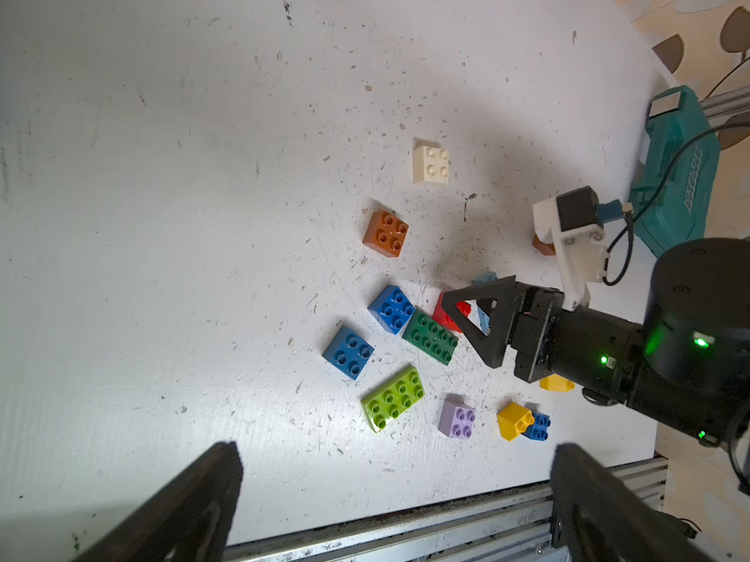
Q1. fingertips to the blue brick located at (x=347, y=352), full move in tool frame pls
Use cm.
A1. left: 4, down: 10, forward: 17

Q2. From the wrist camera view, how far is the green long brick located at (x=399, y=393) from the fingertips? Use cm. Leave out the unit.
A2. 23

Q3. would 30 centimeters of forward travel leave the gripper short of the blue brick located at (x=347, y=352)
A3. Nope

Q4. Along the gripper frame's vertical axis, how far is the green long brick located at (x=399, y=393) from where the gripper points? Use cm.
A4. down: 15

